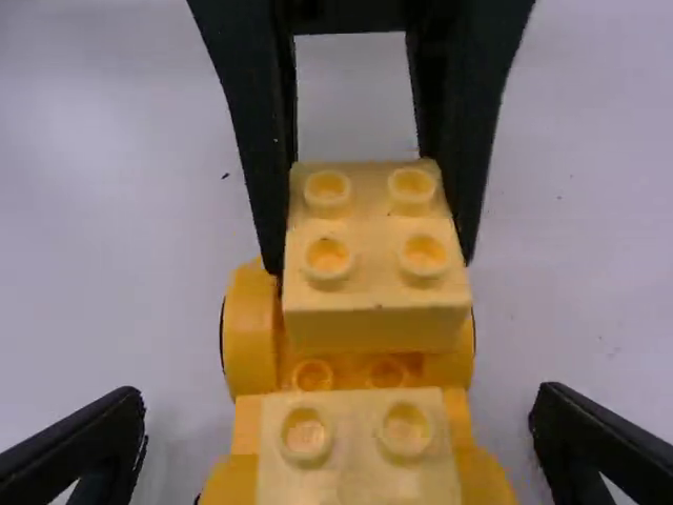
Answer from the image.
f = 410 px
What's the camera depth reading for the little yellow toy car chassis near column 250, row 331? The little yellow toy car chassis near column 250, row 331 sits about 91mm away.
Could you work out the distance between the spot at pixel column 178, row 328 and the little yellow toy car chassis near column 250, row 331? My estimate is 47mm.
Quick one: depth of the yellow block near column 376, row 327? The yellow block near column 376, row 327 sits about 72mm away.
